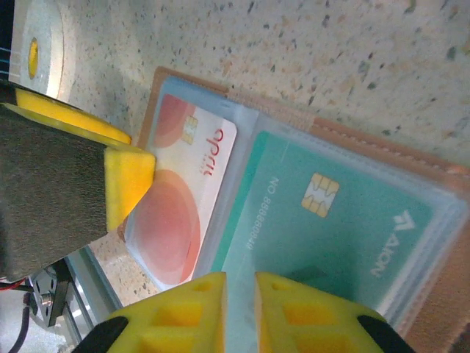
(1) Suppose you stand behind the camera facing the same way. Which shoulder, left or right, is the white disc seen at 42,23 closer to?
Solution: left
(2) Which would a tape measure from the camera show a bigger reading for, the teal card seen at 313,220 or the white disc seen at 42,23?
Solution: the white disc
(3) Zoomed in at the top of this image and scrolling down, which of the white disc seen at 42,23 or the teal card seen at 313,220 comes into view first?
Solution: the white disc
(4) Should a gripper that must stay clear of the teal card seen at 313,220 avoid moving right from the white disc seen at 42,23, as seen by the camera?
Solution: yes
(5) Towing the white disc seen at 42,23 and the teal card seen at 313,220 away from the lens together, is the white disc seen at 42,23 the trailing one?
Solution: no
